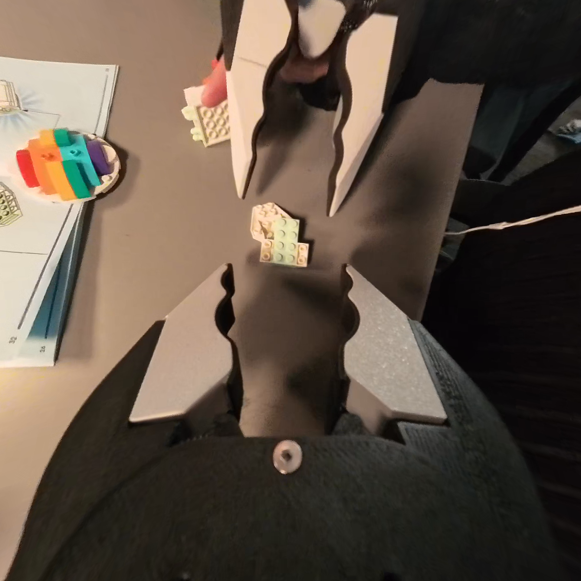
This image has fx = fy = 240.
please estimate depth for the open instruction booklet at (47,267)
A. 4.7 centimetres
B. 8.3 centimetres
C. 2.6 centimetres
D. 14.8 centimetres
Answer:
D
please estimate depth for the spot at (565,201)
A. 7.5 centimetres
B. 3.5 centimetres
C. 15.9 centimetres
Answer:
C
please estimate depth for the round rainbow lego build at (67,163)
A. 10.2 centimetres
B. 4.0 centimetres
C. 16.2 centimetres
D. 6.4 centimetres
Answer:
C
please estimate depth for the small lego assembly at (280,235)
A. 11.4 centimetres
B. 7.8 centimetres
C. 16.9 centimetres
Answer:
C
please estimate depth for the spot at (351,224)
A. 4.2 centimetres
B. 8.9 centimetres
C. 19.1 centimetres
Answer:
C
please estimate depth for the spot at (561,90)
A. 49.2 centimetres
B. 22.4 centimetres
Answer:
A
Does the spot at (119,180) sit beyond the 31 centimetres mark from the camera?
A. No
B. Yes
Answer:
A
